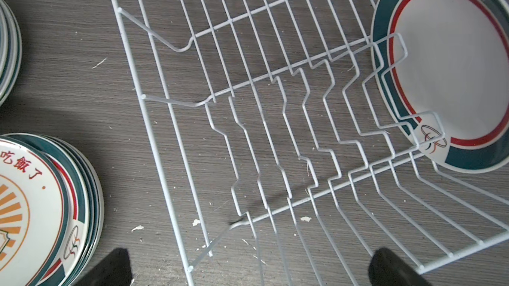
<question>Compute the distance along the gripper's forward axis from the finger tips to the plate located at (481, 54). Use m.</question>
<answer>About 0.129 m, forward only.</answer>
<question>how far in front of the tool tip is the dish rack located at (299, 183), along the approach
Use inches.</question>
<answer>7.3 in from the fingertips.</answer>
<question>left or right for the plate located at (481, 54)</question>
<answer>For the plate located at (481, 54), it's right.</answer>
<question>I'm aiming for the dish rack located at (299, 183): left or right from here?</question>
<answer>Right, no doubt.</answer>
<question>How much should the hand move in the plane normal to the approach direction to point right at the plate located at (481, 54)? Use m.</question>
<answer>In gripper coordinates, pointing the fingers straight at the plate located at (481, 54) calls for a shift of 0.171 m right and 0.042 m up.</answer>
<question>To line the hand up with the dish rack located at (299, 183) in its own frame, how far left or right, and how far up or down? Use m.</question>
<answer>Move the gripper 0.054 m right and 0.124 m down.</answer>
